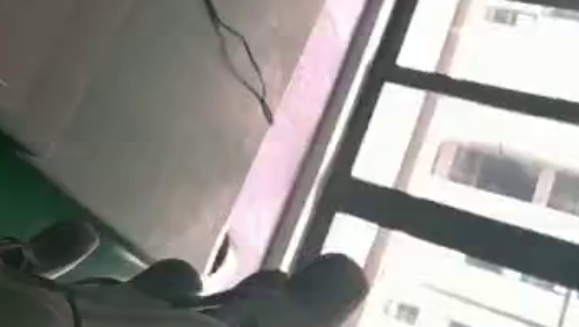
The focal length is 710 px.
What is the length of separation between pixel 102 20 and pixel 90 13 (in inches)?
0.48

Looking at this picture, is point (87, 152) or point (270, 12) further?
point (270, 12)

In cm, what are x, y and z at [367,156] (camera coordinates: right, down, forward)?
(30.9, -3.7, 304.8)

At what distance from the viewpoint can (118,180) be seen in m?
0.52

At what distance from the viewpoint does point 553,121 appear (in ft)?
9.37

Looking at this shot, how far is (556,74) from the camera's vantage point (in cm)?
291.7

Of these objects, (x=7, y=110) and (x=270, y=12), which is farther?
(x=270, y=12)

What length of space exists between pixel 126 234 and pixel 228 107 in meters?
0.16

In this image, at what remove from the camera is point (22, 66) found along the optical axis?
1.174 feet

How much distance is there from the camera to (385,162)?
3016 millimetres

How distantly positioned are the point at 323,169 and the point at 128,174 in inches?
93.63

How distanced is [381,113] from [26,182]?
2717 millimetres

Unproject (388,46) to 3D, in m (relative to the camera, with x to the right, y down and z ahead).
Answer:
(0.404, -0.497, 3.046)

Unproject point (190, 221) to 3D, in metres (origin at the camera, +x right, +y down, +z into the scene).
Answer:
(-0.092, 0.053, 0.650)

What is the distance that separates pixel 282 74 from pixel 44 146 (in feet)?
1.23

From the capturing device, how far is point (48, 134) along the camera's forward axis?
0.40 m

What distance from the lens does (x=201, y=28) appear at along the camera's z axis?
56.4cm

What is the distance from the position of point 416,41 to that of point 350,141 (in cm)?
51.0

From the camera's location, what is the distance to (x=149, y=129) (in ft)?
1.76

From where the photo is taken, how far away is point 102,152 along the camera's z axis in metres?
0.49

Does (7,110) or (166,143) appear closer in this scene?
(7,110)
